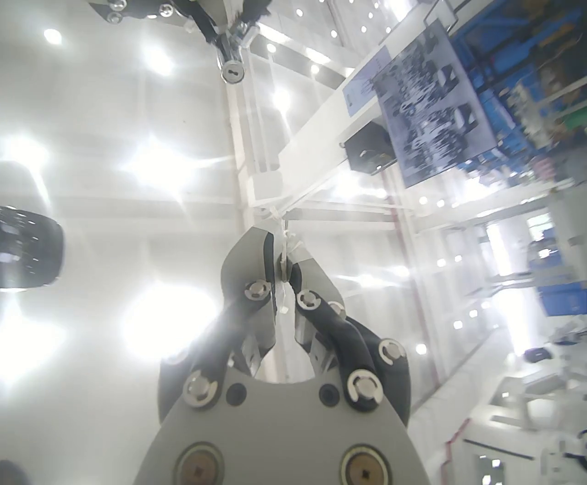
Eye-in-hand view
[request] Which lies at a shorter distance from the camera: the point at (341, 210) or the point at (140, 267)?
[reply] point at (140, 267)
[request] Checking: how far is the point at (147, 278) from my camera right now? [m] Just the number.
[reply] 3.94
[request] Length of the straight line joining the point at (140, 267) and the point at (341, 210)? [m] Just the number.
[reply] 4.71
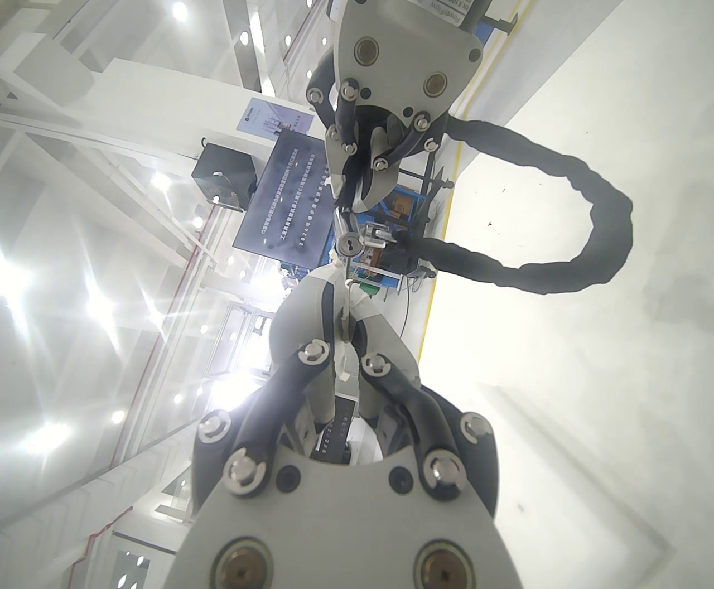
[request] Which lies at a shorter distance from the camera: the point at (174, 115) or the point at (302, 53)?
[reply] point at (174, 115)
[request] Checking: how far is the point at (547, 104) from my camera right now? [m] Just the number.
[reply] 0.46
[request] Length of the straight line joining the point at (144, 486) and the point at (141, 432)? [m] Just the number.
[reply] 1.04
